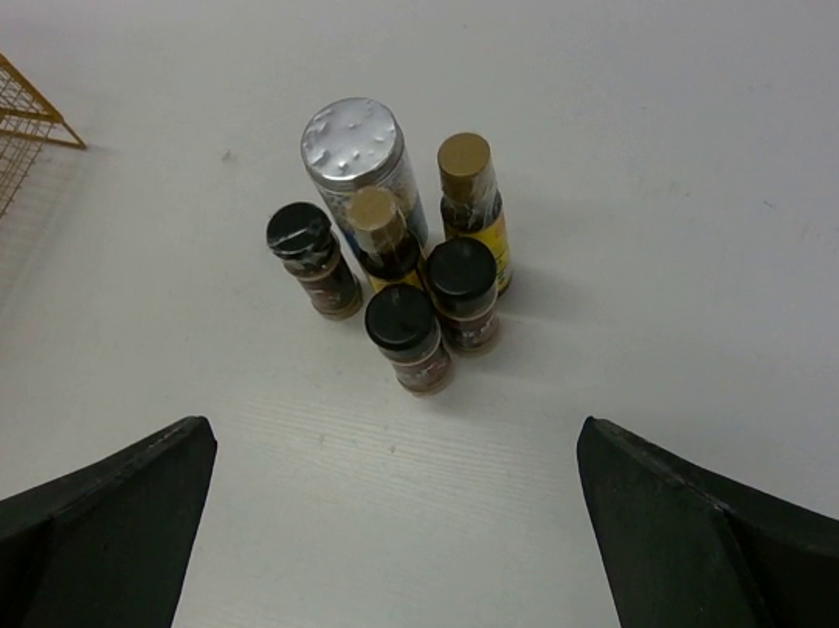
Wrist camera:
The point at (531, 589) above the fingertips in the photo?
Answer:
no
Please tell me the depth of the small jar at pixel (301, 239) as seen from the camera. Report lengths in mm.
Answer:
approx. 375 millimeters
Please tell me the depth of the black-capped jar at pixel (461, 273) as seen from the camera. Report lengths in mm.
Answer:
approx. 349 millimeters
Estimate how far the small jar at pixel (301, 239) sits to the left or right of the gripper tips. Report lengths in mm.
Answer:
56 millimeters to the left
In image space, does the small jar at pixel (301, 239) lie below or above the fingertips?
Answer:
above
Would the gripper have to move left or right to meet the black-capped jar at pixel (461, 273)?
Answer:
right
